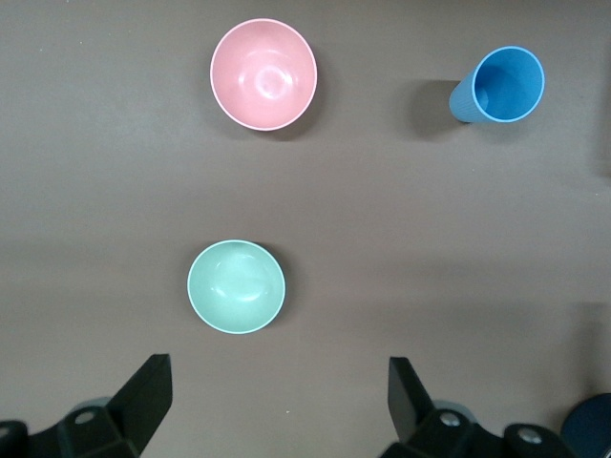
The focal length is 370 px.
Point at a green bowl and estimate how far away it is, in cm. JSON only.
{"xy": [236, 286], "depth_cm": 56.1}
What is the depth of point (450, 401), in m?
0.594
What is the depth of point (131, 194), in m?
0.545
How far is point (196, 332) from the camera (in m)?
0.579
